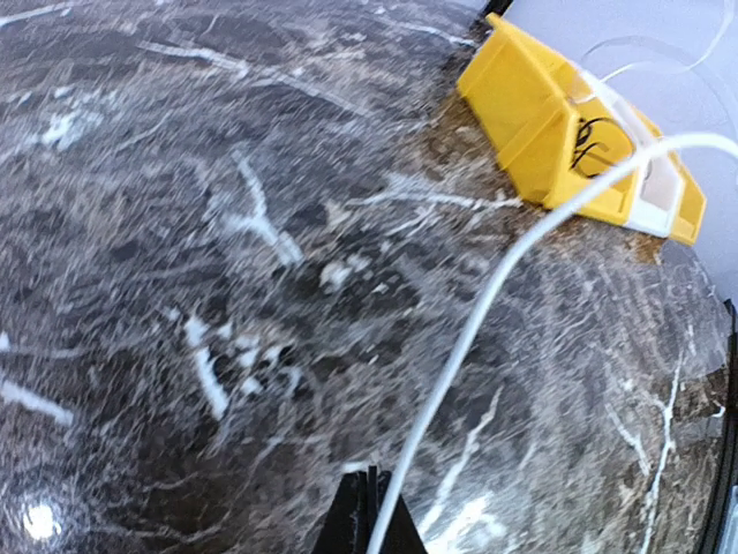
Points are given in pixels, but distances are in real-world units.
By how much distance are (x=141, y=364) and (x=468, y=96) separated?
0.330 meters

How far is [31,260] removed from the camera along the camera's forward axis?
0.120 m

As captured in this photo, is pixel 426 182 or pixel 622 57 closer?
pixel 426 182

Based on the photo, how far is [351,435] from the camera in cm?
14.3

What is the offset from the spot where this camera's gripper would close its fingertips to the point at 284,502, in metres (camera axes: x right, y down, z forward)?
(-0.028, 0.024, 0.028)

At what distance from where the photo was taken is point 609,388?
0.723ft

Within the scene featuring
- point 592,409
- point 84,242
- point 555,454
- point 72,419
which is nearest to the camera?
point 72,419

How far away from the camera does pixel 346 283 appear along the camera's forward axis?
177mm

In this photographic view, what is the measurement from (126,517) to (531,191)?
0.300m

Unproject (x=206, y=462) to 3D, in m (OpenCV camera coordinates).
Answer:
(-0.051, 0.062, 0.117)

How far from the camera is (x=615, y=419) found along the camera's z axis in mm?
209

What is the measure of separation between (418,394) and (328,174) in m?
0.121

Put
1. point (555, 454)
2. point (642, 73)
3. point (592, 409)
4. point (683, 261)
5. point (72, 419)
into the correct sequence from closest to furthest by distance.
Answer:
point (72, 419), point (555, 454), point (592, 409), point (683, 261), point (642, 73)

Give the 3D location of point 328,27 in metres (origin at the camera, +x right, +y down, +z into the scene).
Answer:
(-0.028, -0.222, 0.301)

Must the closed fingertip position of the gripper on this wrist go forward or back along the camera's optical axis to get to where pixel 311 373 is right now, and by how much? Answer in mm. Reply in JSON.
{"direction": "forward", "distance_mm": 57}

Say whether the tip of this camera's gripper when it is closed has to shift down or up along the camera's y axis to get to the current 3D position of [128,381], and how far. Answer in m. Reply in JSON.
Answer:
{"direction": "up", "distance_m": 0.018}

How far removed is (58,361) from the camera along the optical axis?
0.110m

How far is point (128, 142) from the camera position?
0.164 m

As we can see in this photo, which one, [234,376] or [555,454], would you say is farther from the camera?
[555,454]

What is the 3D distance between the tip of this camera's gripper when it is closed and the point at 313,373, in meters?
0.063

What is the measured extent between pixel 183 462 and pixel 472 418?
123 mm

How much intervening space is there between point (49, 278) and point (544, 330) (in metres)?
0.252

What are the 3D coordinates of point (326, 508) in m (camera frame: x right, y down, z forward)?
(-0.012, 0.082, 0.125)

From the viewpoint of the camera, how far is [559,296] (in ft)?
0.790

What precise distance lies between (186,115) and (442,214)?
156mm

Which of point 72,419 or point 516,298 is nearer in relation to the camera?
point 72,419

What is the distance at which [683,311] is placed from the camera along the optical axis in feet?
1.122
